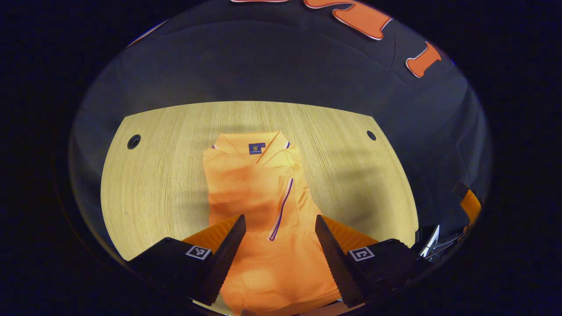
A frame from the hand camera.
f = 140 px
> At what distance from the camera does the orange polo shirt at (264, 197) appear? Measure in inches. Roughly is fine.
around 10 inches
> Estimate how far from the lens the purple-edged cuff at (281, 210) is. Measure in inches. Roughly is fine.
around 10 inches
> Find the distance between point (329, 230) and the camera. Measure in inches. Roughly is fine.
around 4 inches
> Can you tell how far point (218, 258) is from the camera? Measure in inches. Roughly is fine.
around 3 inches
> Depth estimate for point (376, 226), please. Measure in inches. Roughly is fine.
around 11 inches
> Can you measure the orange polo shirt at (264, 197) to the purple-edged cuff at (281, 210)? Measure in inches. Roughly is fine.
around 2 inches
